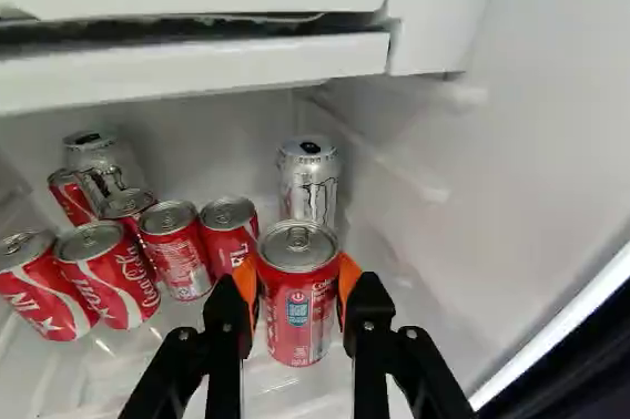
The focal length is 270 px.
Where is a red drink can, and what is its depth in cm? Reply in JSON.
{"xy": [298, 252], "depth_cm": 17.3}
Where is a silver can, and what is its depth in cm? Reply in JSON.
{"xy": [308, 159], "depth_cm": 24.1}
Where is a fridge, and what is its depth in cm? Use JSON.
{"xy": [468, 72], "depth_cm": 13.0}
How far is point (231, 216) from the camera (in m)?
0.253
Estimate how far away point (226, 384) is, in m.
0.101
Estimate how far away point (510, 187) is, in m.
0.124
